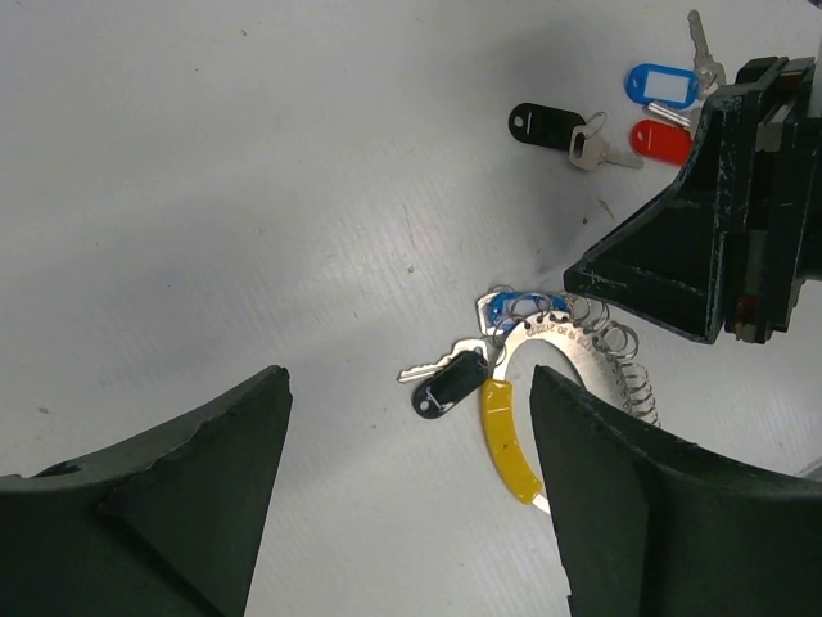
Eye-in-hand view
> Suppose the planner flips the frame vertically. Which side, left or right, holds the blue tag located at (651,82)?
right
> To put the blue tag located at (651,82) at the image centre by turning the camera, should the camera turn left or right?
right
